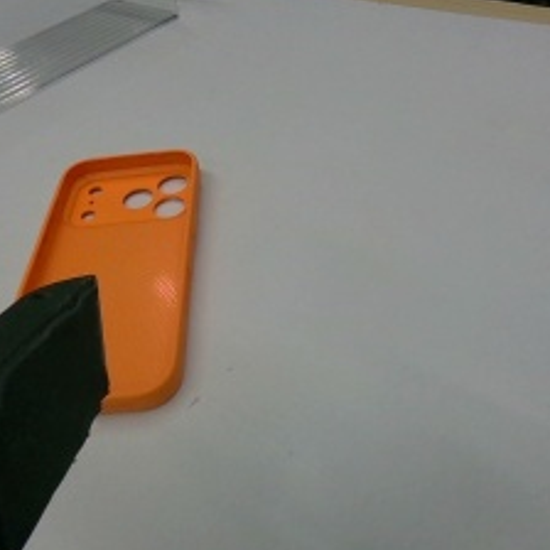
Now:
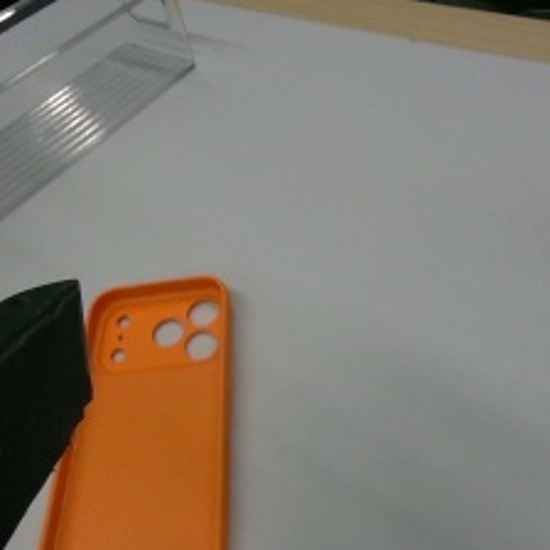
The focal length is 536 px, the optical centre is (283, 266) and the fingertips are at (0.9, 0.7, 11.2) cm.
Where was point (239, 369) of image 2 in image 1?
[204, 224]
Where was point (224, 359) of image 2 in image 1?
[190, 217]
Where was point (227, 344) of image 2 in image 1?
[194, 206]
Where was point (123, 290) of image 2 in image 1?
[98, 162]
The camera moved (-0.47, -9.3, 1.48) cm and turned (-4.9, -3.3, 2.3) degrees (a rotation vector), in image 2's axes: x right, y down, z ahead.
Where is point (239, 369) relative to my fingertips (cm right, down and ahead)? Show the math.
Same point in image 1: (204, 224)
Lens distortion: small
Without the rotation = (204, 224) rotated by (4.9, 3.3, -2.3) degrees = (232, 181)
Shift in y = 181 - 369 = -188 px
Pixels from centre = 181 - 266 = -85 px
Depth = (focal length × move down - pixels from centre × move ahead) / shift = (536 × (-9.3) - (-85) × 1.48) / (-188) = (-4984.8 - (-125.8)) / (-188) = -4859 / (-188) = 25.8 cm
Right of the camera = (x - centre x) × depth / focal length = (239 - 283) × 25.8 / 536 = -2.1 cm
Down from the camera = (y - centre y) × depth / focal length = (369 - 266) × 25.8 / 536 = 5.0 cm
Offset = (right, down, depth) - fingertips = (-2.1, 5.0, 25.8) - (0.9, 0.7, 11.2) = (-3.0, 4.3, 14.6) cm
Is that point where the fingertips would close? no
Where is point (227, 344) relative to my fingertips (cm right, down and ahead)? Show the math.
Same point in image 1: (194, 206)
Lens distortion: small
Without the rotation = (194, 206) rotated by (4.9, 3.3, -2.3) degrees = (221, 163)
Shift in y = 163 - 344 = -181 px
Pixels from centre = 163 - 266 = -103 px
Depth = (focal length × move down - pixels from centre × move ahead) / shift = (536 × (-9.3) - (-103) × 1.48) / (-181) = (-4984.8 - (-152.44)) / (-181) = -4832.36 / (-181) = 26.7 cm
Right of the camera = (x - centre x) × depth / focal length = (227 - 283) × 26.7 / 536 = -2.8 cm
Down from the camera = (y - centre y) × depth / focal length = (344 - 266) × 26.7 / 536 = 3.9 cm
Offset = (right, down, depth) - fingertips = (-2.8, 3.9, 26.7) - (0.9, 0.7, 11.2) = (-3.7, 3.2, 15.5) cm
Is that point where the fingertips would close? no
